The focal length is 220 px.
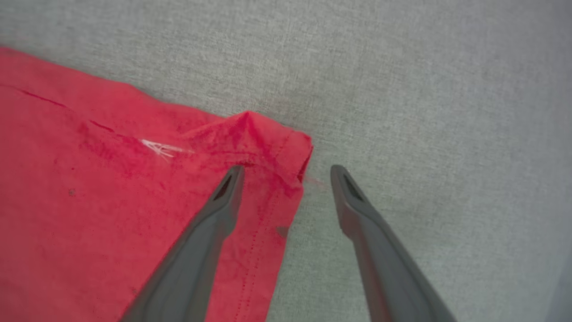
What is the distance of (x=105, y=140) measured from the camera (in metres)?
0.108

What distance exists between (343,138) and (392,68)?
0.054 metres

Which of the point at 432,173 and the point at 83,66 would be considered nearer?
the point at 83,66

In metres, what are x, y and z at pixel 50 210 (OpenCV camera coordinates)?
(-0.122, 0.027, 0.108)

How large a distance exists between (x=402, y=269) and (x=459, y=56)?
150mm

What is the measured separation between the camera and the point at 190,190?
0.377ft

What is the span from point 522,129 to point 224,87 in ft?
0.686

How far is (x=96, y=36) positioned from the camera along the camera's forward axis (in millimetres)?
110

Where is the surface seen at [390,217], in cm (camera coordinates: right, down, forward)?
(6.6, 3.6, 13.6)

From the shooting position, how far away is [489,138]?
14.5 centimetres

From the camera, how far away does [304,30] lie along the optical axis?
12.5 cm

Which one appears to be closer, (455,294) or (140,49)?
(140,49)

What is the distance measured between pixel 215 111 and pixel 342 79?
75 millimetres

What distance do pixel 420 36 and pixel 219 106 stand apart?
132 millimetres

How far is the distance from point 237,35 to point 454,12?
14.4 cm

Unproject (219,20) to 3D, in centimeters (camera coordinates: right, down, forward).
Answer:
(-3.6, -7.6, 11.8)

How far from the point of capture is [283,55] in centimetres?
12.3

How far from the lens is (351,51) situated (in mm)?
129

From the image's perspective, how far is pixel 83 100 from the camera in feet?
0.341

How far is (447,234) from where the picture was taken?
0.469 ft

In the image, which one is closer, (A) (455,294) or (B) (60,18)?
(B) (60,18)
